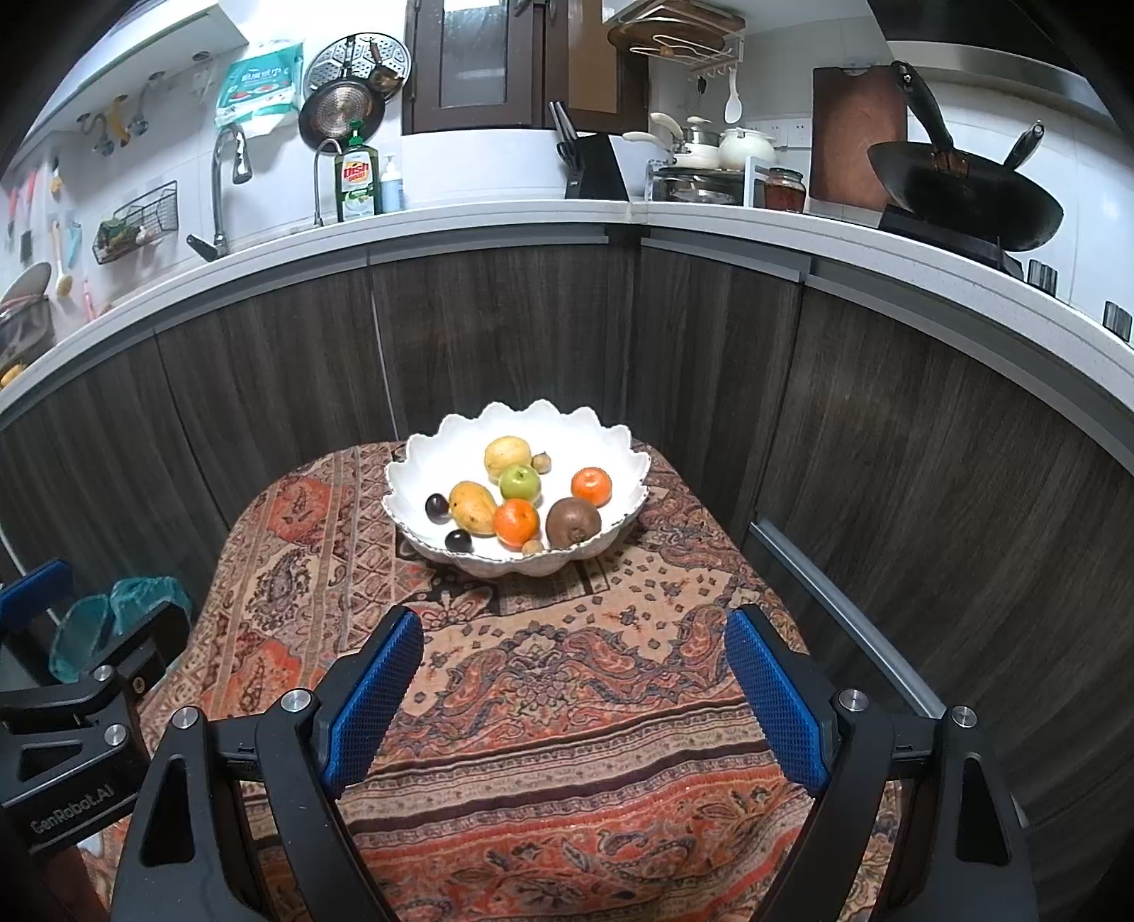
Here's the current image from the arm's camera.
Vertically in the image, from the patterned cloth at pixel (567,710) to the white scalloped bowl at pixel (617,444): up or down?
up
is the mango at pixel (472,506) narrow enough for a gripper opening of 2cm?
No
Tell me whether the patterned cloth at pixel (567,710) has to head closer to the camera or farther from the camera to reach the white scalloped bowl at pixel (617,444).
farther
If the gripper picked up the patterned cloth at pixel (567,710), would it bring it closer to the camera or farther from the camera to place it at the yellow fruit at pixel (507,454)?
farther
